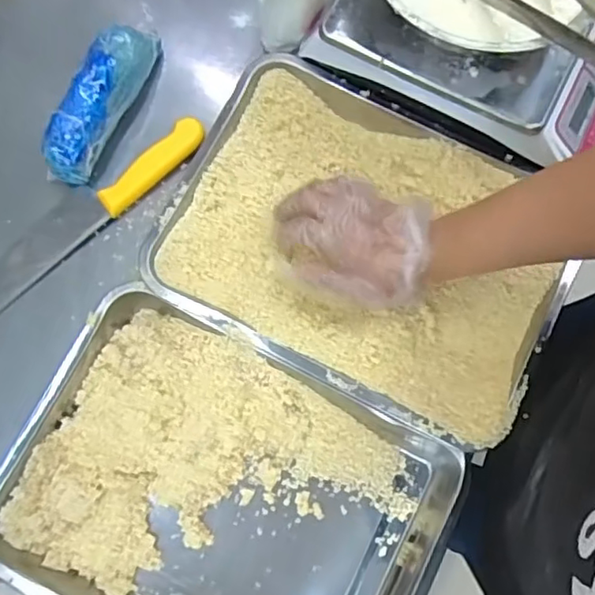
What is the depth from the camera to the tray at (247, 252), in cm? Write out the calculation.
Edges: (194, 160), (538, 341)
Actual size across the line of sight: about 38.8 cm
Apparent size = sqrt((538 - 194)^2 + (341 - 160)^2) = 389 px
Focal length: about 590 px
Distance from the camera = focal length * actual size / apparent size = 590 * 38.8 / 389 = 58.8 cm
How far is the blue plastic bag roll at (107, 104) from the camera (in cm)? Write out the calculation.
Edges: (136, 29), (53, 179)
Actual size across the line of sight: about 18.3 cm
Apparent size = sqrt((136 - 53)^2 + (179 - 29)^2) = 171 px
Distance from the camera = focal length * actual size / apparent size = 590 * 18.3 / 171 = 63.1 cm
